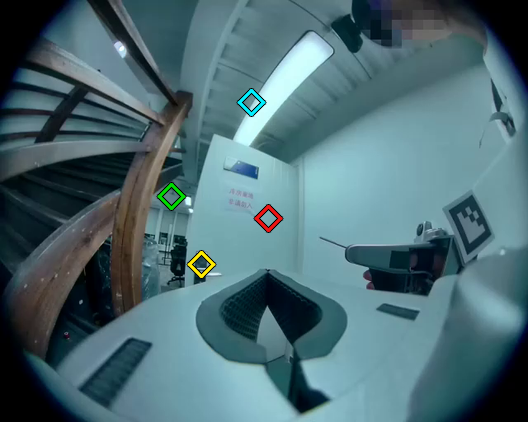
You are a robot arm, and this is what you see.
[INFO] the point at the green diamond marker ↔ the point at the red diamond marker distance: 3.57 metres
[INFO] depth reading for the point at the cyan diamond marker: 1.02 metres
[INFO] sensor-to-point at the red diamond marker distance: 0.95 metres
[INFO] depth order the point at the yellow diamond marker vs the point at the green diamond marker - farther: the point at the green diamond marker
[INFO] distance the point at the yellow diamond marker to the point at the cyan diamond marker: 1.47 metres
